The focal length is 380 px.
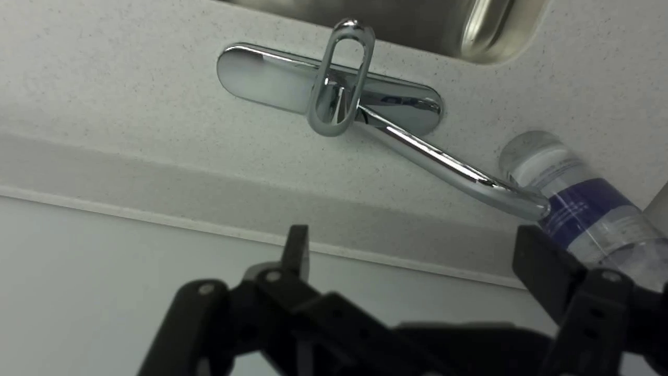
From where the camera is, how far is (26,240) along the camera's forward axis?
34.2 centimetres

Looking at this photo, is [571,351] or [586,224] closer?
[571,351]

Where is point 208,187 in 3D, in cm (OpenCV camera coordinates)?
(-15.0, -0.2, 45.3)

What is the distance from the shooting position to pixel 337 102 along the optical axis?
32.4 centimetres

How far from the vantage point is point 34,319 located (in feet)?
0.947

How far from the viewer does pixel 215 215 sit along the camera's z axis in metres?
0.412

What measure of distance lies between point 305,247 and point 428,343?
61 mm

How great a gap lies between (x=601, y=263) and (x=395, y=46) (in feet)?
0.924

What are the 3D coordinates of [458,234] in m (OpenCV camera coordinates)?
(0.160, 0.060, 0.497)

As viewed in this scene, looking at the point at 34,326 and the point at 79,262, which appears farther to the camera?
the point at 79,262

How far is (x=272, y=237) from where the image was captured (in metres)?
0.411

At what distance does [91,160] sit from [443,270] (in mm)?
421

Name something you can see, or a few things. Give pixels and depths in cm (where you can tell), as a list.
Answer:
- clear bottle (579, 200)
- chrome base plate (261, 78): 40.9 cm
- lever handle (319, 86): 30.8 cm

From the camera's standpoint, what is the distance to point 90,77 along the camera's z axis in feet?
1.363

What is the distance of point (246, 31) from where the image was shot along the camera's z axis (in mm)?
393

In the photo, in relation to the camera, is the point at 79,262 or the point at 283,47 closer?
the point at 79,262

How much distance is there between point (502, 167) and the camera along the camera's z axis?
1.523 feet

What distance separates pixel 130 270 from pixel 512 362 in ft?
1.125
